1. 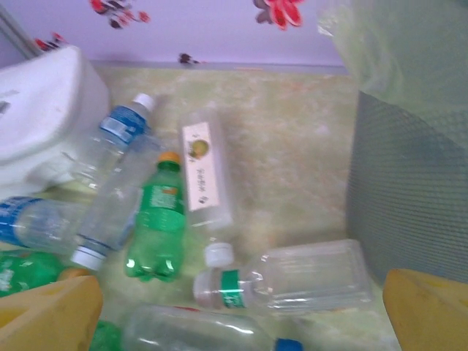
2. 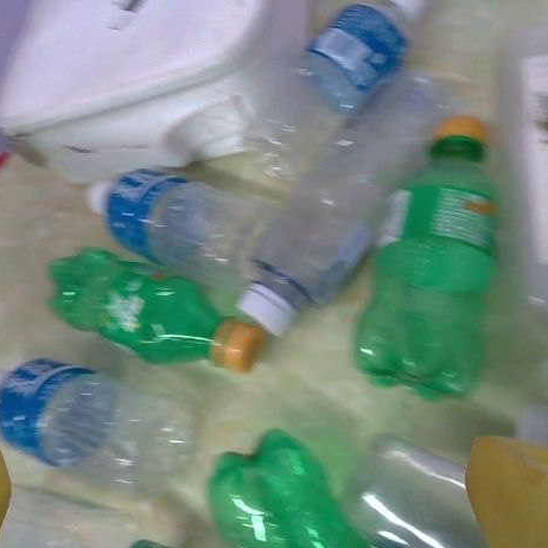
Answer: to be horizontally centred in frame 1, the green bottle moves right.
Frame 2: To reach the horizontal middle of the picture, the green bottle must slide right.
